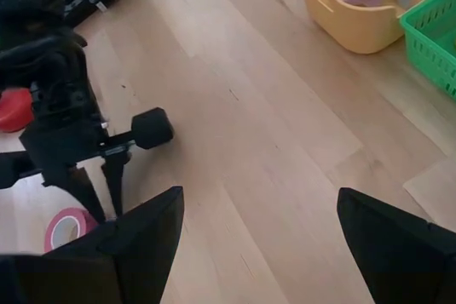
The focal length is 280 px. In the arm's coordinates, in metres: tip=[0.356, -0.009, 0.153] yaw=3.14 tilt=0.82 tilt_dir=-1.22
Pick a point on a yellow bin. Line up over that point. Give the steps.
Yellow bin: pixel (364, 28)
Where the gripper would land: (312, 237)
Offset right in the picture: about 0.072 m
Offset up in the picture: about 0.180 m
Picture right, in the arm's axes = (cos(yaw), sin(yaw)) = (cos(3.14), sin(3.14)) = (-1.000, 0.002)
Picture up, in the arm's axes = (-sin(yaw), cos(yaw)) = (-0.002, -1.000)
Move = offset right * picture right + offset up * picture up = 0.072 * (-1.000, 0.002) + 0.180 * (-0.002, -1.000) = (-0.072, -0.180) m
Target = tip + move = (0.356, -0.009) + (-0.072, -0.180) = (0.284, -0.189) m
Length of the move = sqrt((-0.072)^2 + (-0.180)^2) = 0.194 m
Lined up before the move (within 0.02 m)? 0.194 >= 0.02, so no
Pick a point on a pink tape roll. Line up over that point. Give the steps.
Pink tape roll: pixel (72, 222)
Where the gripper would land: (312, 237)
Offset right in the picture: about -0.274 m
Offset up in the picture: about 0.023 m
Picture right, in the arm's axes = (cos(yaw), sin(yaw)) = (cos(3.14), sin(3.14)) = (-1.000, 0.002)
Picture up, in the arm's axes = (-sin(yaw), cos(yaw)) = (-0.002, -1.000)
Move = offset right * picture right + offset up * picture up = -0.274 * (-1.000, 0.002) + 0.023 * (-0.002, -1.000) = (0.274, -0.024) m
Target = tip + move = (0.356, -0.009) + (0.274, -0.024) = (0.630, -0.033) m
Length of the move = sqrt(0.274^2 + (-0.024)^2) = 0.275 m
Lined up before the move (within 0.02 m)? 0.275 >= 0.02, so no
